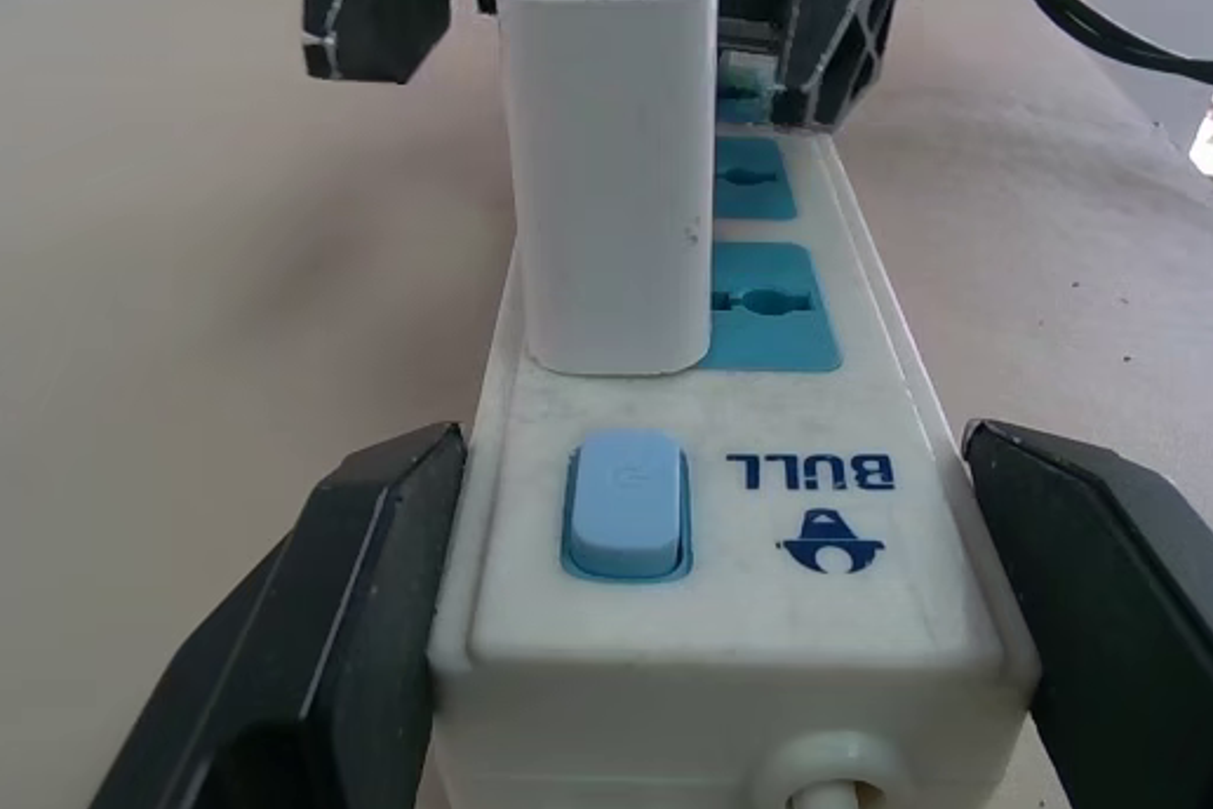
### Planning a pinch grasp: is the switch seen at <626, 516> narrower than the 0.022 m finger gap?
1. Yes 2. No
1

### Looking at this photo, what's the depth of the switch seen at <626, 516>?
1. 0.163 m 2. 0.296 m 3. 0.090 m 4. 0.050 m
3

